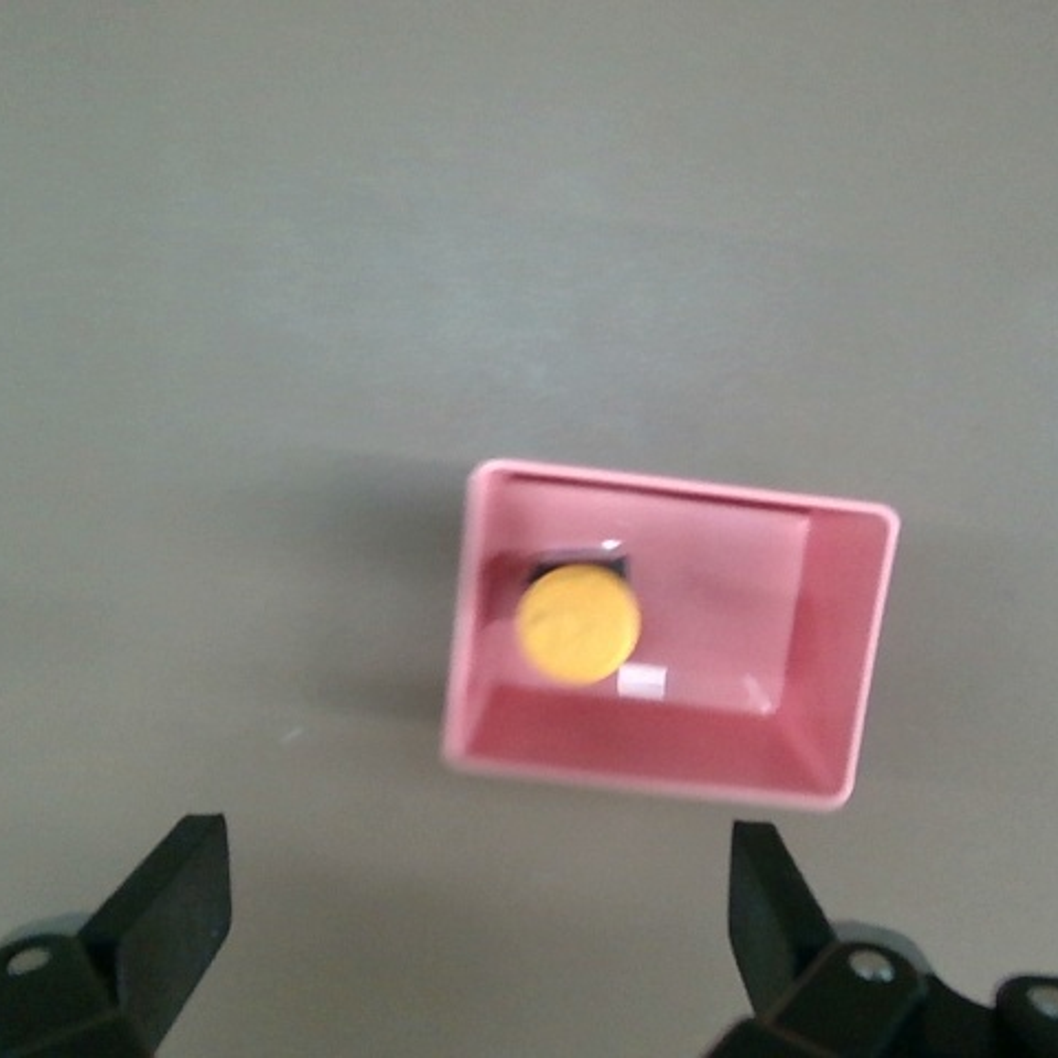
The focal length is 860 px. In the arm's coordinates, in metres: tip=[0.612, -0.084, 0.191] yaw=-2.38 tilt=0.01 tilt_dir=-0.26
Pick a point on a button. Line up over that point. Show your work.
Button: at (576, 624)
Where the gripper would land: (516, 624)
Offset right in the image: about 0.022 m
Offset up in the image: about 0.018 m
Image right, in the arm's axes = (cos(yaw), sin(yaw)) = (cos(-2.38), sin(-2.38)) = (-0.724, -0.690)
Image up, in the arm's axes = (-sin(yaw), cos(yaw)) = (0.690, -0.724)
Move = offset right * image right + offset up * image up = 0.022 * (-0.724, -0.690) + 0.018 * (0.690, -0.724) = (-0.004, -0.028) m
New position = tip + move = (0.612, -0.084) + (-0.004, -0.028) = (0.608, -0.112) m
Distance to move = sqrt((-0.004)^2 + (-0.028)^2) = 0.028 m
Lined up before moving (within 0.02 m)? 0.028 >= 0.02, so no
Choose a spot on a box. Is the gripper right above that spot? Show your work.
Box: at (836, 664)
Where the gripper would land: (516, 624)
Offset right in the image: about 0.120 m
Offset up in the image: about -0.007 m
Image right, in the arm's axes = (cos(yaw), sin(yaw)) = (cos(-2.38), sin(-2.38)) = (-0.724, -0.690)
Image up, in the arm's axes = (-sin(yaw), cos(yaw)) = (0.690, -0.724)
Move = offset right * image right + offset up * image up = 0.120 * (-0.724, -0.690) + (-0.007) * (0.690, -0.724) = (-0.092, -0.078) m
New position = tip + move = (0.612, -0.084) + (-0.092, -0.078) = (0.520, -0.162) m
Distance to move = sqrt((-0.092)^2 + (-0.078)^2) = 0.121 m
Lined up (within 0.02 m)? 0.121 >= 0.02, so no
